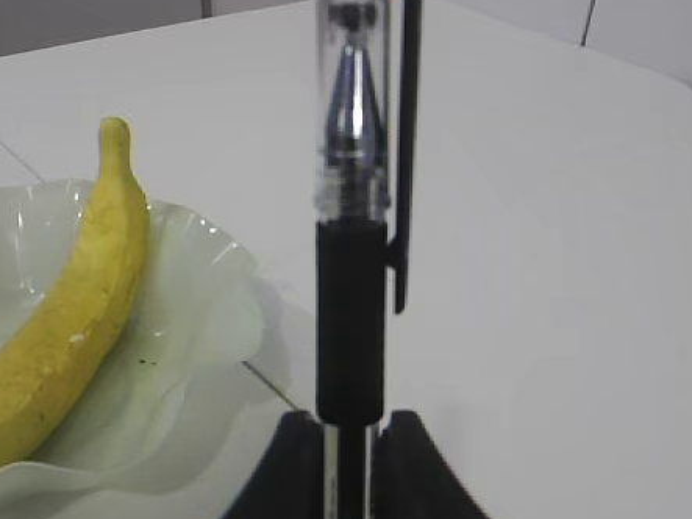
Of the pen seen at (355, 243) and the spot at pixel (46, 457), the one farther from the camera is the spot at pixel (46, 457).
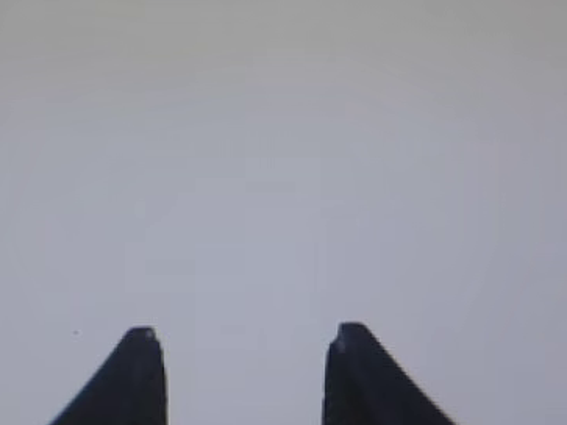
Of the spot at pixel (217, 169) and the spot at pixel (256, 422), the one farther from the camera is the spot at pixel (217, 169).
